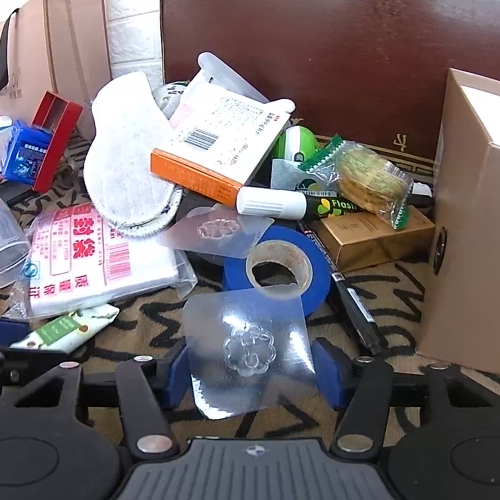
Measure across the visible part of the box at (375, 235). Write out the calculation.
Physical size ≈ 3.5 cm
Edges: (370, 212), (382, 262)
Size in the image = sqrt((382 - 370)^2 + (262 - 212)^2) = 51 px
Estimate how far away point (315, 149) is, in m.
0.264
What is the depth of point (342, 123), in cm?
36.4
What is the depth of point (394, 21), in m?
0.270
